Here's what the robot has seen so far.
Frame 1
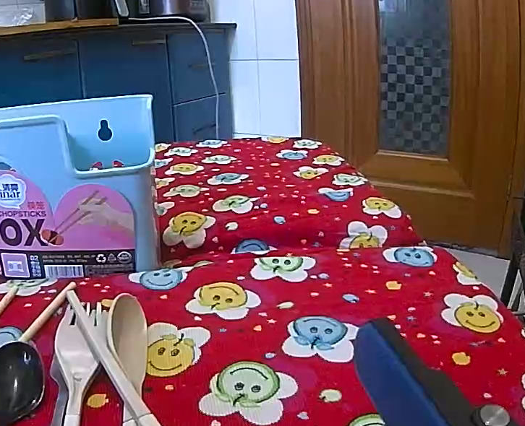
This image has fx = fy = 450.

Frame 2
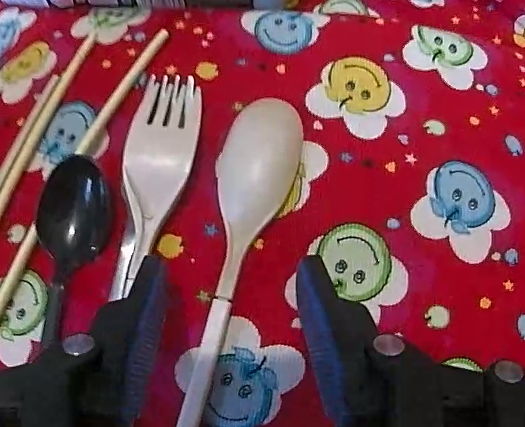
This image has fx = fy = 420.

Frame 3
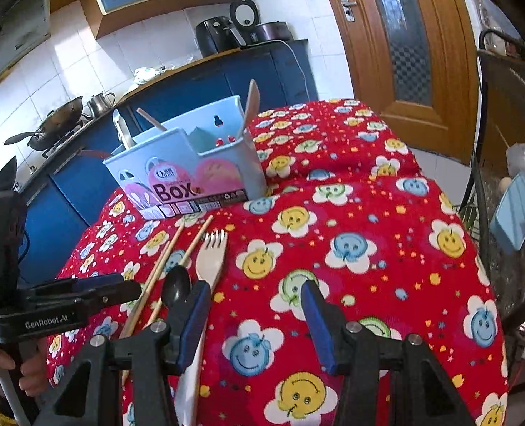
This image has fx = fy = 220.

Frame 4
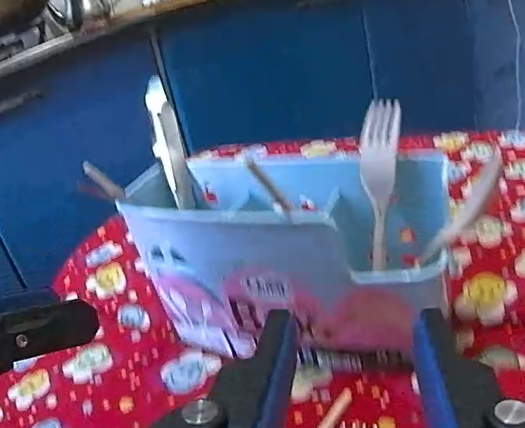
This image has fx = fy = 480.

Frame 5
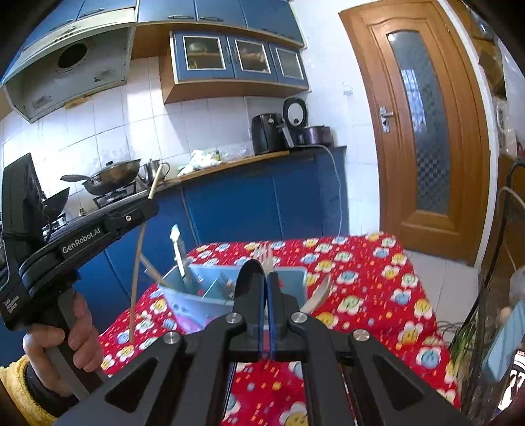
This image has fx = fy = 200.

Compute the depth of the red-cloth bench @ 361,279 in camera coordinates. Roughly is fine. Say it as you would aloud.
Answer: thirteen inches
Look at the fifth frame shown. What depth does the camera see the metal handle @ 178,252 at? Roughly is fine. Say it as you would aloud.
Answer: eleven inches
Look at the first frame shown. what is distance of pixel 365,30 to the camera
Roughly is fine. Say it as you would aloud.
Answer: fifty-five inches
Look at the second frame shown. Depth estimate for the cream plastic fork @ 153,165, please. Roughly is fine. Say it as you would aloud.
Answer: six inches
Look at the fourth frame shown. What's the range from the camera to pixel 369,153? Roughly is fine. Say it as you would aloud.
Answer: ten inches
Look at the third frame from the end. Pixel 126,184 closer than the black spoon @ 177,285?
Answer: no
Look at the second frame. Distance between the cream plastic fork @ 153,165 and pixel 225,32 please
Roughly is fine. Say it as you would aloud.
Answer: three inches
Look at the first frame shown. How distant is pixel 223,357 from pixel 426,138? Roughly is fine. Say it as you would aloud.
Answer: fifty-seven inches
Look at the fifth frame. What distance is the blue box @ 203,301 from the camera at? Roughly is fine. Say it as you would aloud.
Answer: eight inches
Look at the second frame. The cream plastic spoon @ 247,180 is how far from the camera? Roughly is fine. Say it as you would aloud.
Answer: six inches
